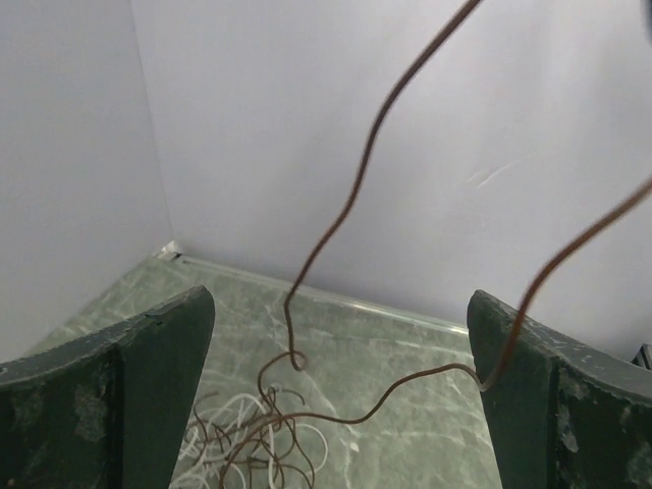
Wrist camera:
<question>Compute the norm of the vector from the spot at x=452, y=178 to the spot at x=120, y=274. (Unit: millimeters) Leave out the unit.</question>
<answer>473</answer>
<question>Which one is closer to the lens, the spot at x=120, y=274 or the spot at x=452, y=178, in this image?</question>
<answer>spot at x=452, y=178</answer>
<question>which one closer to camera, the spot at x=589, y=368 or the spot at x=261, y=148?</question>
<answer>spot at x=589, y=368</answer>
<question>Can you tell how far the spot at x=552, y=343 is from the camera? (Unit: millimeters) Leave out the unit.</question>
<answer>93</answer>
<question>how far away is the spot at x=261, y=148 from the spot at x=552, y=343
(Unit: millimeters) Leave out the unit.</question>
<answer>536</answer>
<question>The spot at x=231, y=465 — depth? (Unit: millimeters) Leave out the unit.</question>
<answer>409</answer>
